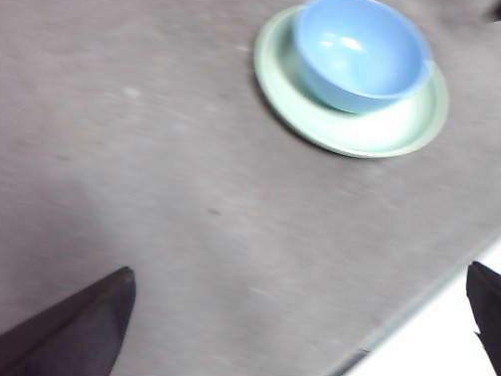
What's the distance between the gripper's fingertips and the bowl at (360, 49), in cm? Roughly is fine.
approx. 40cm
